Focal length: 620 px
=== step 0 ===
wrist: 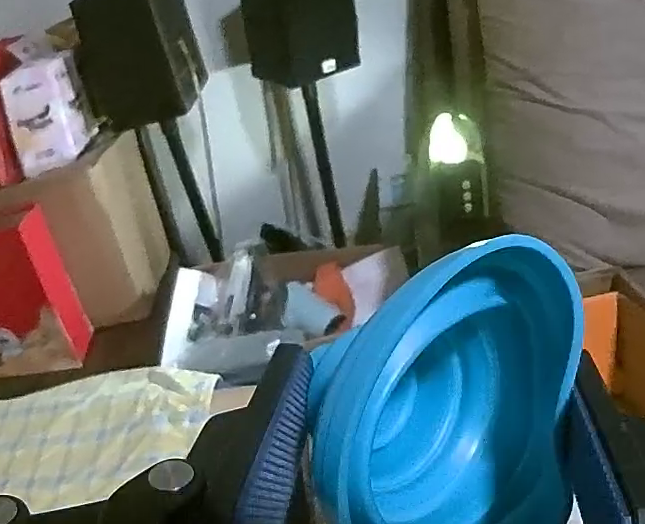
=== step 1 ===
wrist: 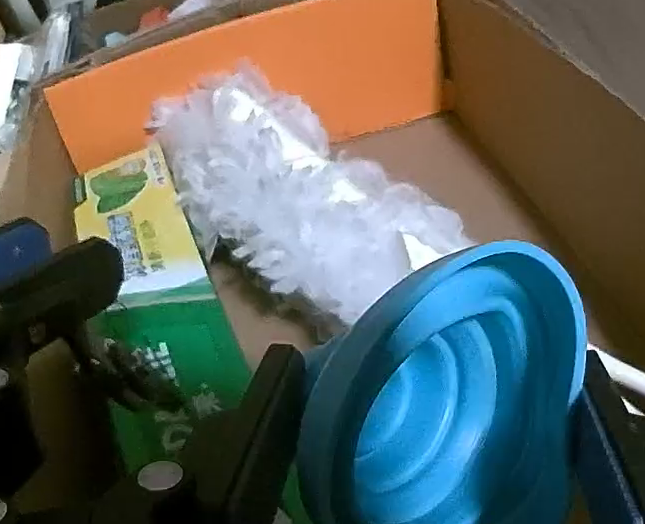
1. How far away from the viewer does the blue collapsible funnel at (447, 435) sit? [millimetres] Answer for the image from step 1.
117 mm
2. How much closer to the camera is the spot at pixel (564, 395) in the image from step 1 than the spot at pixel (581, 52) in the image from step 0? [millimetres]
703 mm
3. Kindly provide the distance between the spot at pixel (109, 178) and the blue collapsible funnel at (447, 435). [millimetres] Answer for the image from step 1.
254 mm
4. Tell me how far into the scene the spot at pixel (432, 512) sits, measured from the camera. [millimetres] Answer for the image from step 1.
113 mm
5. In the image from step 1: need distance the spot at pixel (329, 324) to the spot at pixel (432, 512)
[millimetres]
142 mm
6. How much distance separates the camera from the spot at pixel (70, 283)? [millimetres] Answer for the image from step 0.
902 mm
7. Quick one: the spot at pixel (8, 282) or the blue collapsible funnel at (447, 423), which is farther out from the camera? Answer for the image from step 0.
The spot at pixel (8, 282)
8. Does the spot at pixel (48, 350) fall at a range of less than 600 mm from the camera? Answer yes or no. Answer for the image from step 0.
No
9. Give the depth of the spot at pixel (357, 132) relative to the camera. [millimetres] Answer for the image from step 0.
1212 mm
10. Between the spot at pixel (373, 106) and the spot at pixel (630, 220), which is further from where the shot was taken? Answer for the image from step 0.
The spot at pixel (373, 106)
